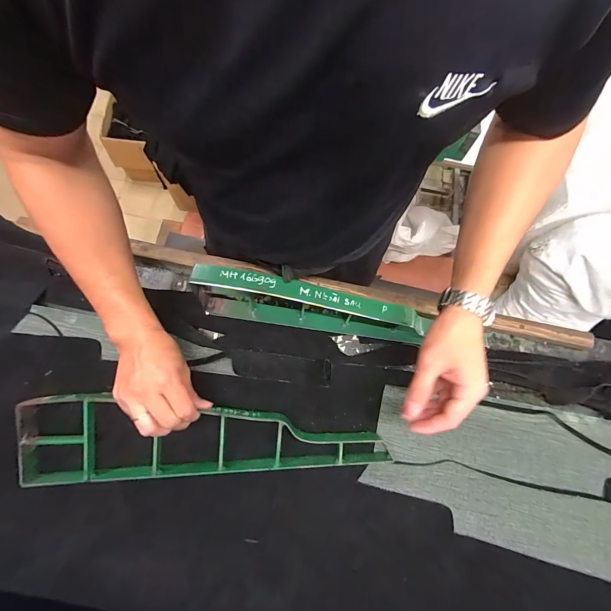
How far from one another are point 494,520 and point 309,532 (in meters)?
0.259

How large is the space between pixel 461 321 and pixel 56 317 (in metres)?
0.568

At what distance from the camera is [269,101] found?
192 millimetres

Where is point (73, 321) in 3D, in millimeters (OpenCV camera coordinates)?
(-356, 25, 471)

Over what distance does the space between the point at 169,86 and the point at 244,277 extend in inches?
10.23

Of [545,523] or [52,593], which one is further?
[545,523]

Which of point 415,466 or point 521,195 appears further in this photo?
point 415,466

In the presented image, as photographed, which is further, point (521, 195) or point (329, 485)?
point (329, 485)

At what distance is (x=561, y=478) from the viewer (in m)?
0.451

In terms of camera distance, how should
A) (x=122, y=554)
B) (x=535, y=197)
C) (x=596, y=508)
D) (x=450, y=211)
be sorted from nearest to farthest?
1. (x=535, y=197)
2. (x=122, y=554)
3. (x=596, y=508)
4. (x=450, y=211)

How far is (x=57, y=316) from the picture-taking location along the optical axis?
47.2cm

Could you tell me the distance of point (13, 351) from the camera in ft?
1.496

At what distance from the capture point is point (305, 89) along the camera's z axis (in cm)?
18.8

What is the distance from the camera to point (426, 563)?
1.317 ft

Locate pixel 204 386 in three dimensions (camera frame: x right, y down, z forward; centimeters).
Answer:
(-14.5, 11.6, 44.3)

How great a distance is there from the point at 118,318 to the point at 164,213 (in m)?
1.430

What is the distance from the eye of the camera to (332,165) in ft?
0.787

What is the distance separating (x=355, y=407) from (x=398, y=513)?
14.8 centimetres

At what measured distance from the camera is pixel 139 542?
0.407 metres

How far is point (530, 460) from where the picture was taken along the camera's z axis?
457 millimetres

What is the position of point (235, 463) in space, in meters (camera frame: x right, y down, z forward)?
(-0.092, 0.208, 0.407)

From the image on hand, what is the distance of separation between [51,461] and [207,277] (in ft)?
1.142

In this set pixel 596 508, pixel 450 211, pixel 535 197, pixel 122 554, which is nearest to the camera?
pixel 535 197
